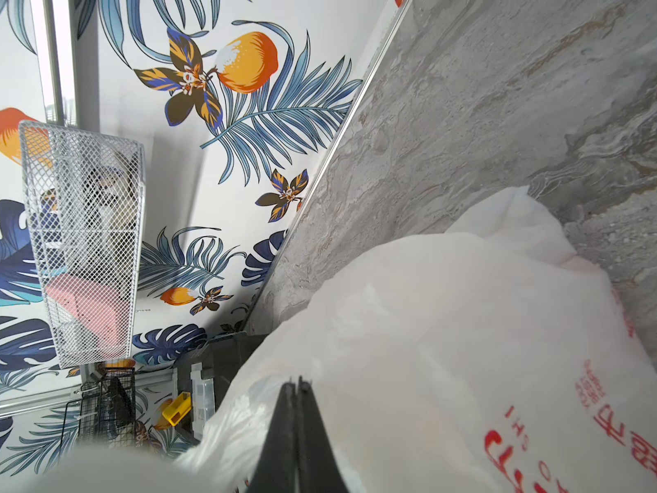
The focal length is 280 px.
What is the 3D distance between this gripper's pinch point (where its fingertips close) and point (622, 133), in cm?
30.1

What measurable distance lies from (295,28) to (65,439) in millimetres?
1015

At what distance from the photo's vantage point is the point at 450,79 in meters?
0.342

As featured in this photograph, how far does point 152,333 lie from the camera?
27.94 inches

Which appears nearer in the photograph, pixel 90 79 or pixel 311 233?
pixel 90 79

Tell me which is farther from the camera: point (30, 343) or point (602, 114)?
point (30, 343)

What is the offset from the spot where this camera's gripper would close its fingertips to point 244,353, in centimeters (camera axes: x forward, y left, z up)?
(45.5, 16.4, -15.4)

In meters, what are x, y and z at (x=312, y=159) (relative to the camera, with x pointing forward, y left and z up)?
(0.550, 0.036, 0.163)

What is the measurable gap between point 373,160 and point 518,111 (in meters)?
0.186

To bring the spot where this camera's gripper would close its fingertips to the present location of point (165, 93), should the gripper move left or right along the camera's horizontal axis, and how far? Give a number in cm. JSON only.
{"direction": "left", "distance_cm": 21.3}

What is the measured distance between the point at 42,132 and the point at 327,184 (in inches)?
15.97

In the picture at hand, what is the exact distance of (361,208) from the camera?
0.450 meters

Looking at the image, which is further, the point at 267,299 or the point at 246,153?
the point at 267,299

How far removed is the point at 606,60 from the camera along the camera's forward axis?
244 millimetres

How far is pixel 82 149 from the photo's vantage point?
1.024 feet

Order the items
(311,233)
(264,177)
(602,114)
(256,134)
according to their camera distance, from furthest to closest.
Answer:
(311,233) > (264,177) > (256,134) > (602,114)

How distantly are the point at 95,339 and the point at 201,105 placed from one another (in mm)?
397

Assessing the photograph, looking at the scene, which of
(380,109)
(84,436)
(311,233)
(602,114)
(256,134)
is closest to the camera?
(602,114)

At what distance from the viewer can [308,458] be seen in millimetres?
64

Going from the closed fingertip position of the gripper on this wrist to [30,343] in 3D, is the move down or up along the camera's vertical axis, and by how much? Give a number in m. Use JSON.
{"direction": "down", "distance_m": 0.148}

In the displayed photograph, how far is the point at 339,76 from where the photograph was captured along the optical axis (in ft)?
1.498

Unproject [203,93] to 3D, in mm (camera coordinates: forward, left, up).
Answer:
(372, 180, 204)

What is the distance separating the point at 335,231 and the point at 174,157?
29.0 cm

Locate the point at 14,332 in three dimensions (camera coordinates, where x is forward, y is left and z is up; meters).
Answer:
(0.490, 0.633, -0.162)

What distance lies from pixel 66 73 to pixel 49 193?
15.4cm

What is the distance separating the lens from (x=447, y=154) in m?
0.341

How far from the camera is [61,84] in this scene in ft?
0.892
